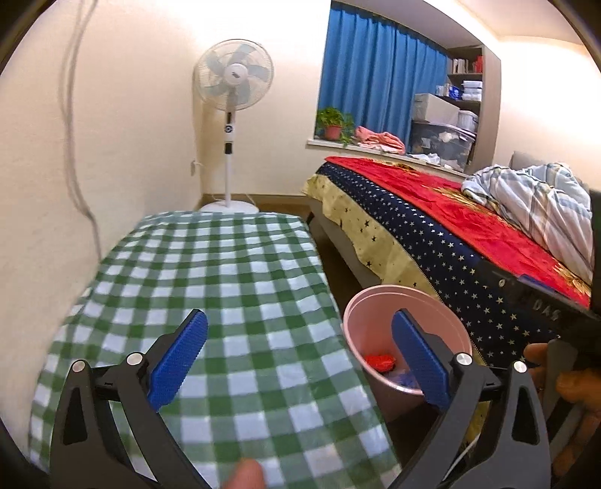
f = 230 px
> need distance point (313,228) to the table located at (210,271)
The distance is about 3.5 ft.
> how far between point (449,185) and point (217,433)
approx 4.3 ft
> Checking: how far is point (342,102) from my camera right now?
It's about 6.6 ft away.
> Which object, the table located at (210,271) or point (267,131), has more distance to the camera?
I'd go with point (267,131).
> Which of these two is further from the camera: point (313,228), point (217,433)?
That's point (313,228).
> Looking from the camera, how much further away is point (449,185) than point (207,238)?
The gap is 1.6 ft.
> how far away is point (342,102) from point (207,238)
My estimate is 7.1 ft.
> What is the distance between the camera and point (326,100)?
The depth is 6.4 ft.
